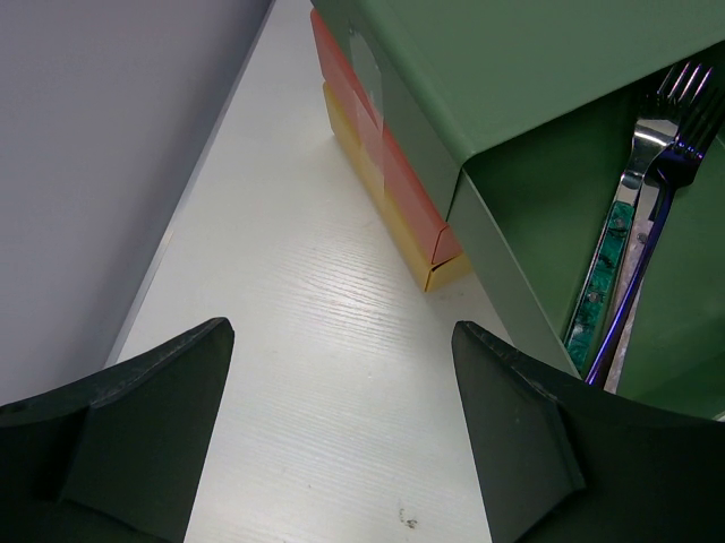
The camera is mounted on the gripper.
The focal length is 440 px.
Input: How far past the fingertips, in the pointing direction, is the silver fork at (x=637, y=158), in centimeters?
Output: ~13.1 cm
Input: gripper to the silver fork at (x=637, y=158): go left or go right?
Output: Right
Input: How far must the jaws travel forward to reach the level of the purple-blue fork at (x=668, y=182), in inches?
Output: ~4.7 in
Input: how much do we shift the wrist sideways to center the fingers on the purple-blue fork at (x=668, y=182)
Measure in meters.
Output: 0.183 m to the right
